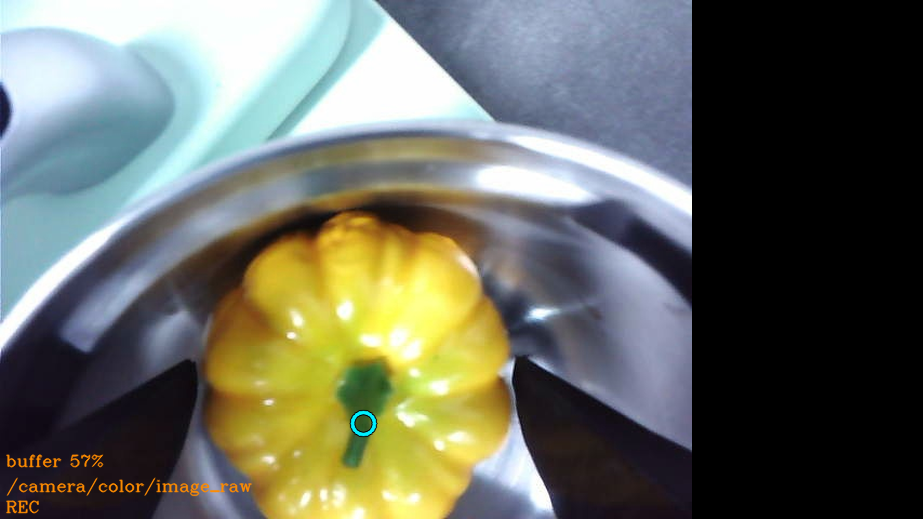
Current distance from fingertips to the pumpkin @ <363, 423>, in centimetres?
Roughly 2.2 cm
